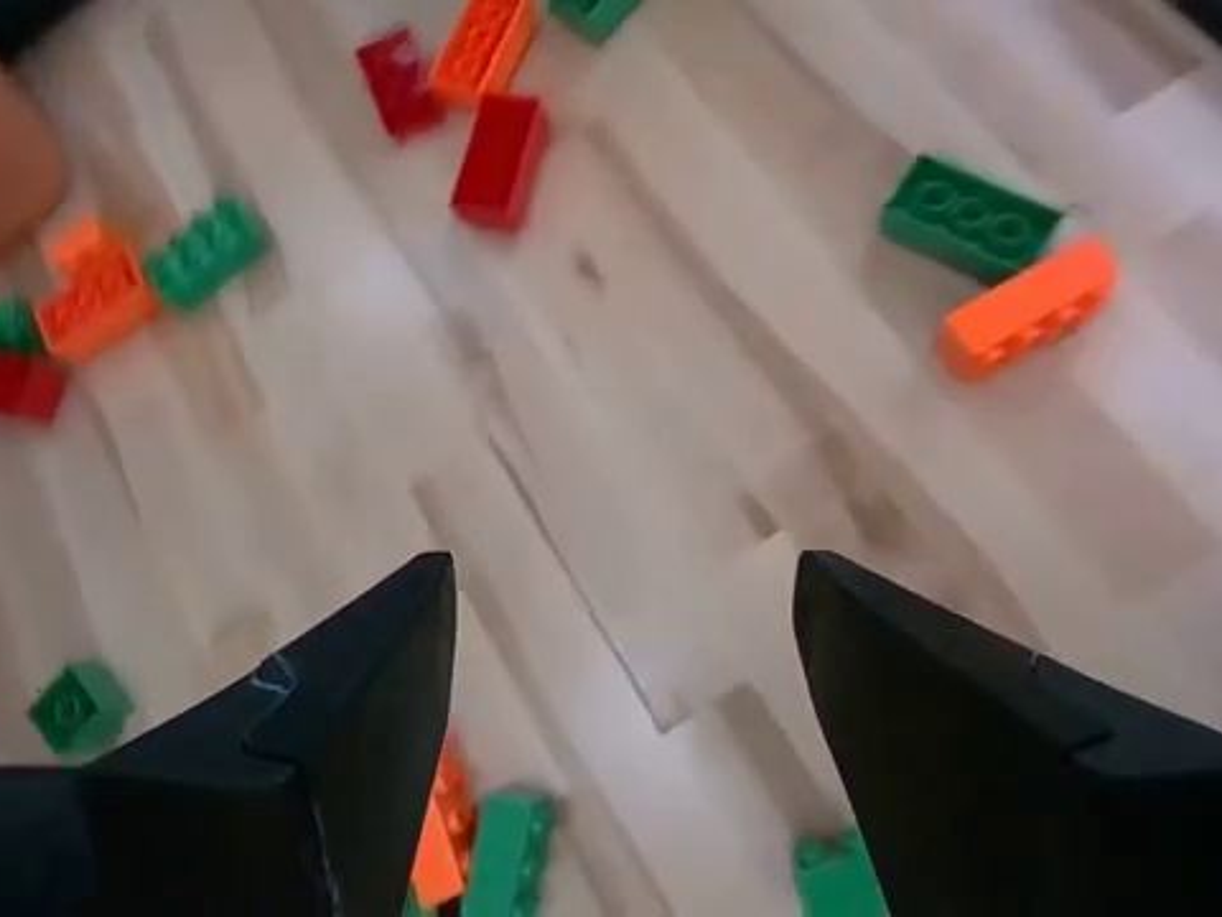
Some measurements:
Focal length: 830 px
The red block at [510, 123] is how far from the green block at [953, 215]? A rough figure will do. 21 cm
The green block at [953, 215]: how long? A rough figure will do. I make the green block at [953, 215] about 6 cm.
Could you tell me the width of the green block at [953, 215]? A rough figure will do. 4 cm, roughly.
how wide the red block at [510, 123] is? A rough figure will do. My estimate is 3 cm.
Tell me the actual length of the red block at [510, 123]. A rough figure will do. 7 cm, roughly.
